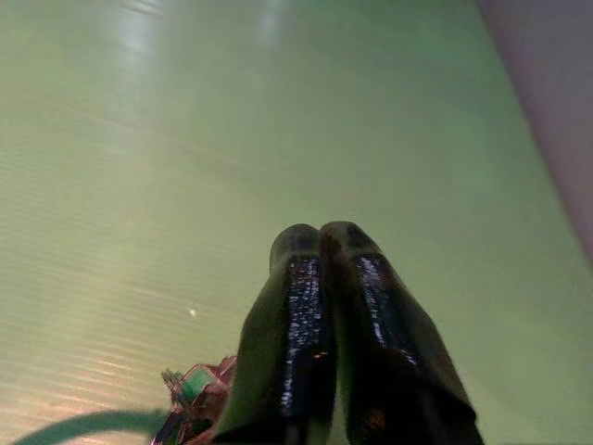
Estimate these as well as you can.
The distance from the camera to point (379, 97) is 28.0 cm.
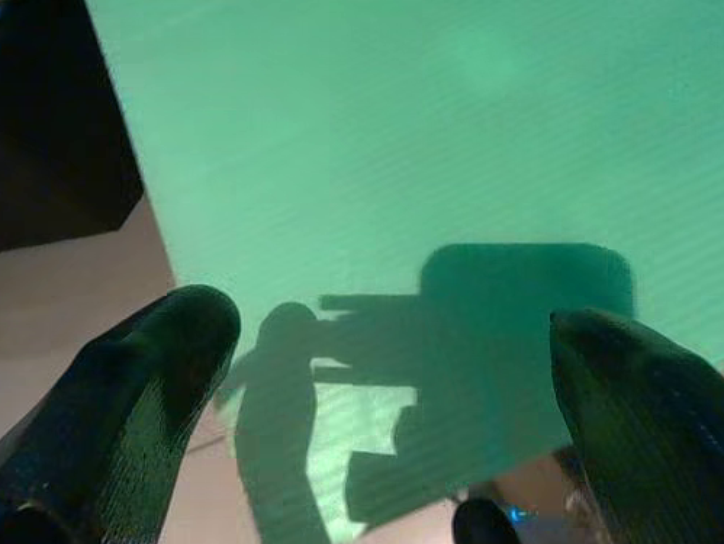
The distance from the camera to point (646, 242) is 14.4 cm.
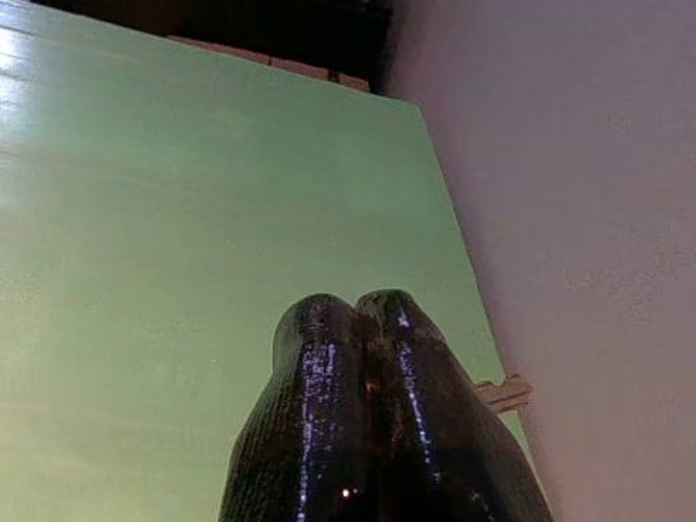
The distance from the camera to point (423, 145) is 54.8 cm.
